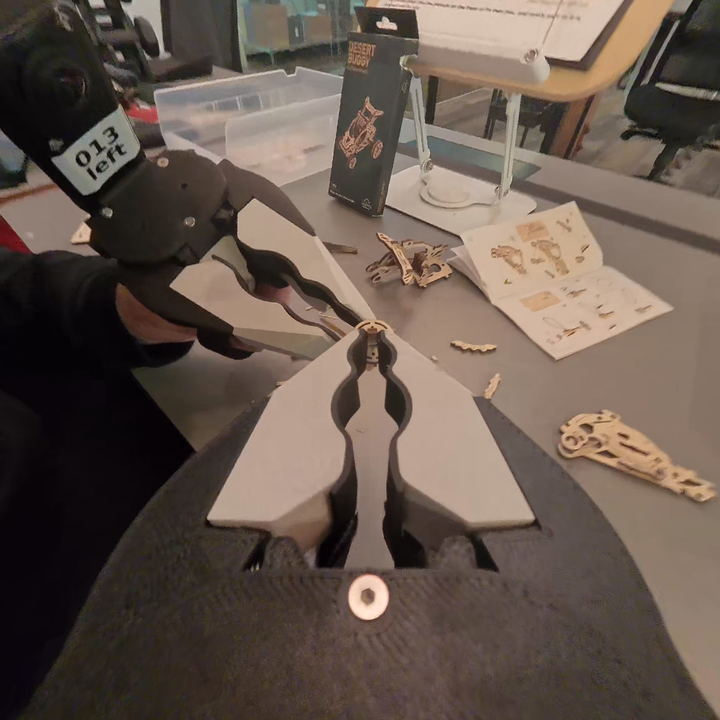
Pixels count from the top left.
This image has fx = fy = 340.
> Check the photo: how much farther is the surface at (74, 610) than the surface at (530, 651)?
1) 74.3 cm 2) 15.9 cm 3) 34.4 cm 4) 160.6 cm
2
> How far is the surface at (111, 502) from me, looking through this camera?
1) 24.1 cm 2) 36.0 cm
1
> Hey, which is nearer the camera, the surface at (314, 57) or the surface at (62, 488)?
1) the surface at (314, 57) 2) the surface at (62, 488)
2
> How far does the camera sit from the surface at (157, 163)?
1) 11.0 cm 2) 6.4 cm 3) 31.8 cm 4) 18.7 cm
4
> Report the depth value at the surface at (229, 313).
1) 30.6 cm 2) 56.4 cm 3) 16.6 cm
3
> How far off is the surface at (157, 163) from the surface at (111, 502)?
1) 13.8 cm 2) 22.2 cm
2
